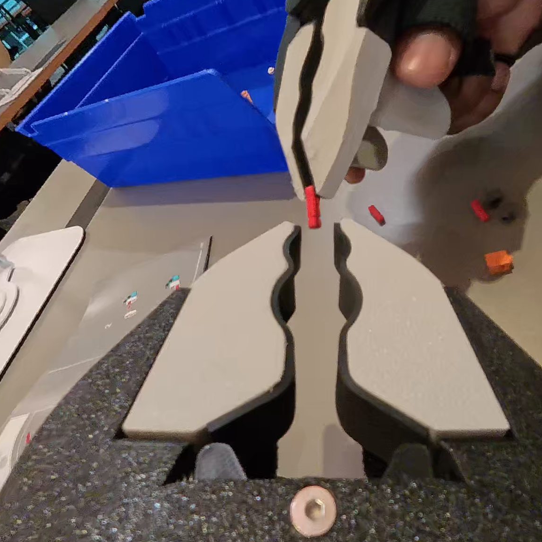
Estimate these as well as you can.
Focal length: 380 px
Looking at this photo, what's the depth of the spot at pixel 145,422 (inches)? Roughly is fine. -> Close to 3 inches.
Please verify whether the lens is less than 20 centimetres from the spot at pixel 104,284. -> nope
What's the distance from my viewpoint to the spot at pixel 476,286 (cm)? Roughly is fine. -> It's 18 centimetres away.
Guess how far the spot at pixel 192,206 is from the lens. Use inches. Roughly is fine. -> The spot at pixel 192,206 sits about 14 inches away.
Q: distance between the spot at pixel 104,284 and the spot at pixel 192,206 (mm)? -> Approximately 106 millimetres.
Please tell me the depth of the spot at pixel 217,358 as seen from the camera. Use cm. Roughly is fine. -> The depth is 8 centimetres.
